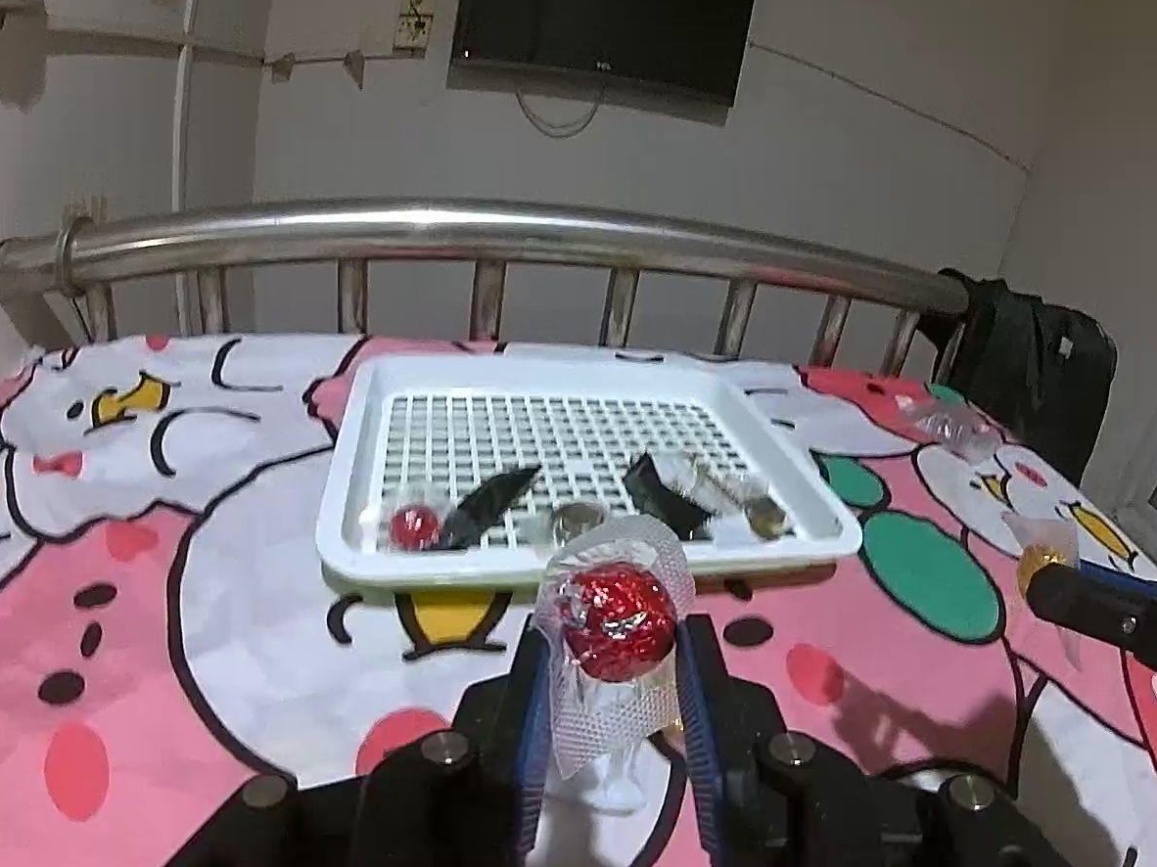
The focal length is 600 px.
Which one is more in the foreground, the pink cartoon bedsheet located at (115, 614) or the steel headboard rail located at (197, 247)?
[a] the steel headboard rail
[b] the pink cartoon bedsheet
b

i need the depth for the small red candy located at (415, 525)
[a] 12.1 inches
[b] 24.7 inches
a

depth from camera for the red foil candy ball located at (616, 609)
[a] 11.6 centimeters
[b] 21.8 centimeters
a

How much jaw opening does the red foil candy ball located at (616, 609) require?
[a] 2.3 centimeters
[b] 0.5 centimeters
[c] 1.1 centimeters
a

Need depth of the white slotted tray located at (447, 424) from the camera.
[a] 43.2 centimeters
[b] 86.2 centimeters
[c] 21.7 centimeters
a

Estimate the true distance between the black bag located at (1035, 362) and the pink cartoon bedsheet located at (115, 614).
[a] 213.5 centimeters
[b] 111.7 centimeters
b

